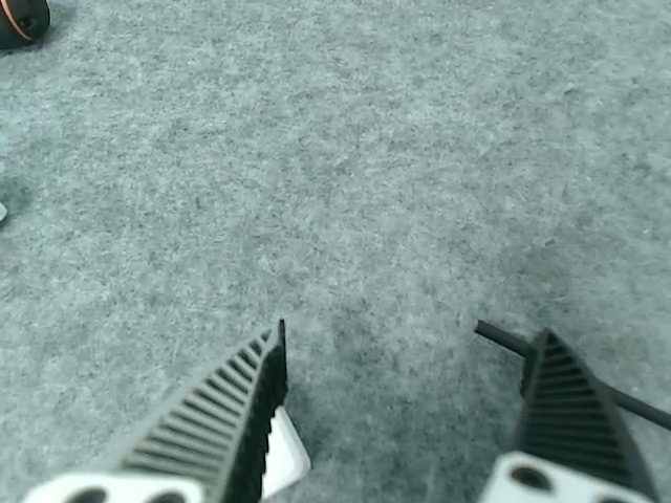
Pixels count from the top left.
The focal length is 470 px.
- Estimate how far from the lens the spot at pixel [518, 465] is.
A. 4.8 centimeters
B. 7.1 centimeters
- B
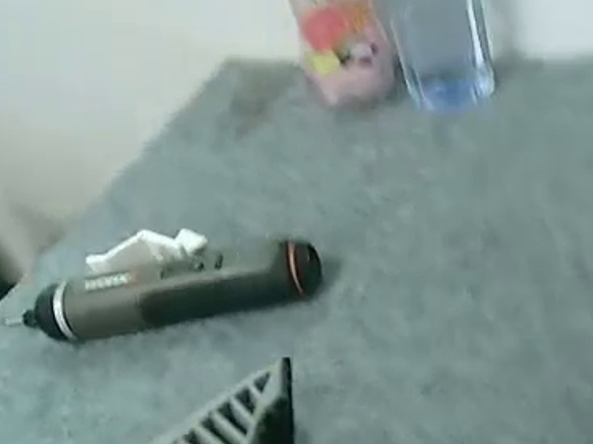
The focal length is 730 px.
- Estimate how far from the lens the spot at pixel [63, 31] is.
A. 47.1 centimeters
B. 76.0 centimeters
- B
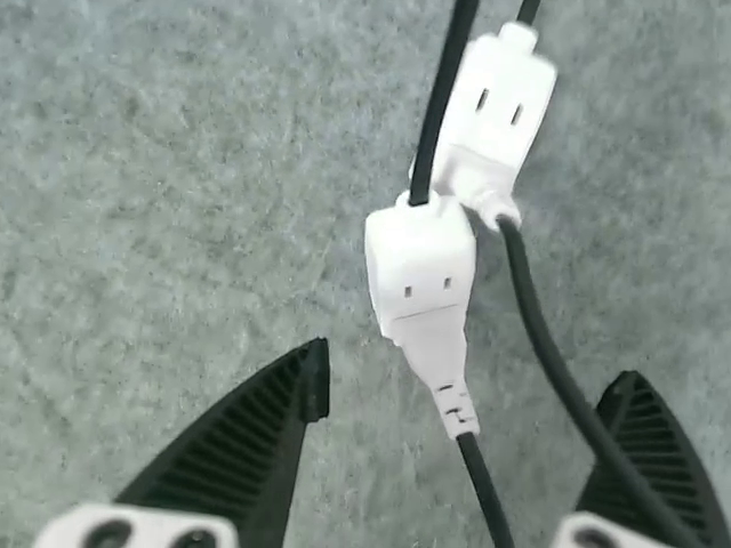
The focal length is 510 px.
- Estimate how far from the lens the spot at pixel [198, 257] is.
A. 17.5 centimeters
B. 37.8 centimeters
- A
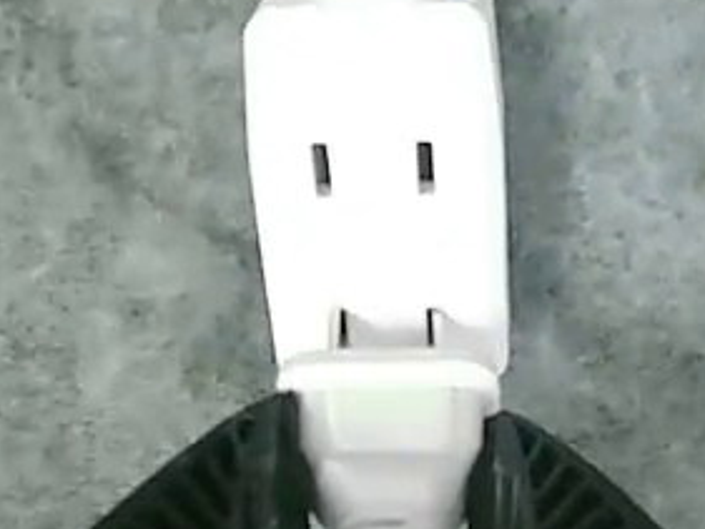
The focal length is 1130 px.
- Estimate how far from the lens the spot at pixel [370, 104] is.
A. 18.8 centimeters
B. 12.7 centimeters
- B
